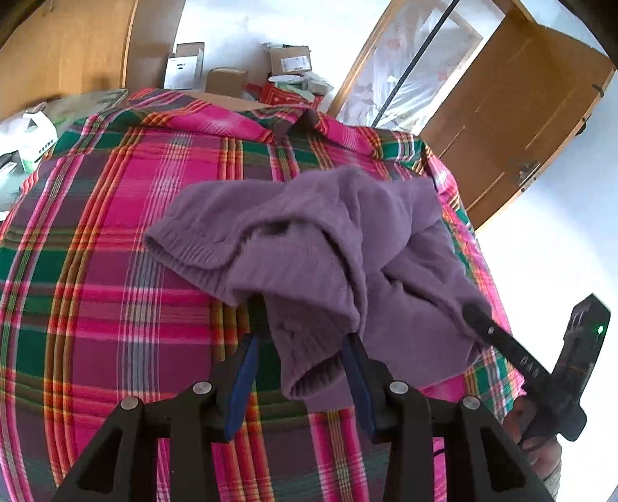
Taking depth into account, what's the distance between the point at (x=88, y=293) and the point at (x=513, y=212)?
1.695 m
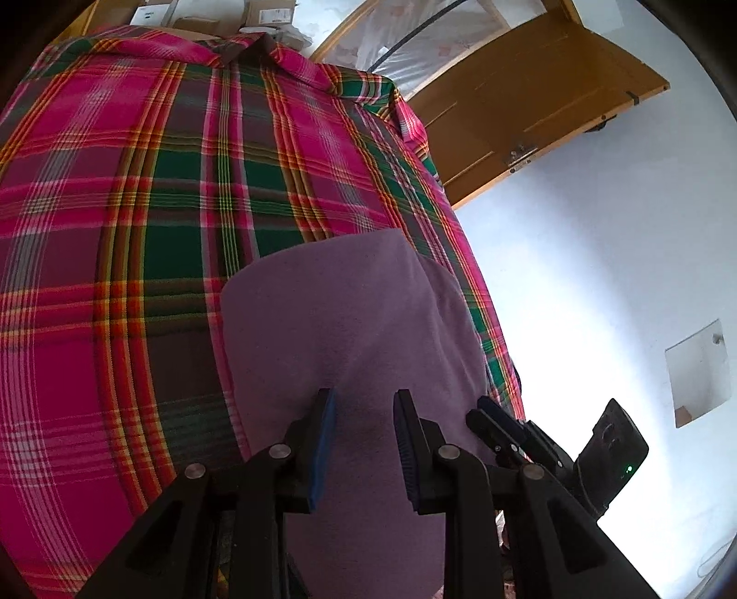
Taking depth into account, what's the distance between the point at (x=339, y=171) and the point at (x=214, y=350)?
0.237 m
